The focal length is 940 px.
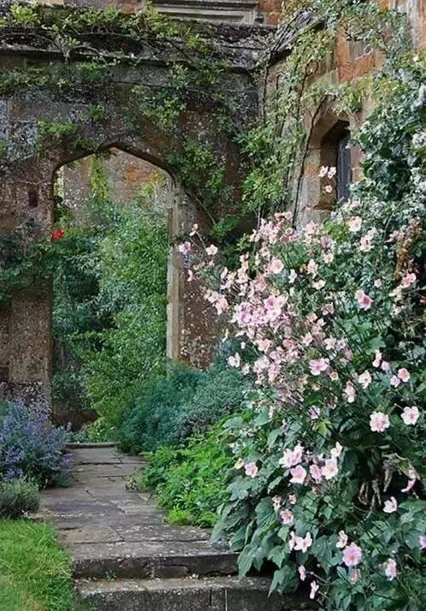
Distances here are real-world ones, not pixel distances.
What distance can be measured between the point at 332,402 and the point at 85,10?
18.5 ft

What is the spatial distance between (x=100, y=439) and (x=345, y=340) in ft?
22.8

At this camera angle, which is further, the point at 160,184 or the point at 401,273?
the point at 160,184

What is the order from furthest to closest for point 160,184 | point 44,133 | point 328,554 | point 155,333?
point 160,184 → point 155,333 → point 44,133 → point 328,554

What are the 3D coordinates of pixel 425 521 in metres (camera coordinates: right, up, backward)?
(0.82, -0.83, -3.62)

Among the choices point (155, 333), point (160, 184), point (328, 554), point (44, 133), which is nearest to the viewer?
point (328, 554)

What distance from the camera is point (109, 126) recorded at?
8.62 meters

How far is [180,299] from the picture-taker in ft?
29.0

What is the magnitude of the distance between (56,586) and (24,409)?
324 cm

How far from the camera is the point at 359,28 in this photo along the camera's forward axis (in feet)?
21.9

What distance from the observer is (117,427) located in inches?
348

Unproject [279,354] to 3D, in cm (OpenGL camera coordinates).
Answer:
(28, -21, -398)

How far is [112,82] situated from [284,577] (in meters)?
5.61

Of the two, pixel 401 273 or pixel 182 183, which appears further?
pixel 182 183

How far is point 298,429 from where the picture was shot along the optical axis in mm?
4281

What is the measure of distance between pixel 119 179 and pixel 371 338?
11.1 meters

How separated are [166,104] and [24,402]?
2.96 metres

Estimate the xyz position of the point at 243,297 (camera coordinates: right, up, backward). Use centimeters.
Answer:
(15, 4, -451)

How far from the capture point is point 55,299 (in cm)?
1328

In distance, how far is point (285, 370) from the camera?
13.2 ft

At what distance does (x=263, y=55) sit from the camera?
8.82 metres

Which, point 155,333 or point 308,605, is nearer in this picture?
point 308,605

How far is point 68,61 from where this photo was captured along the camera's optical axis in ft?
27.7
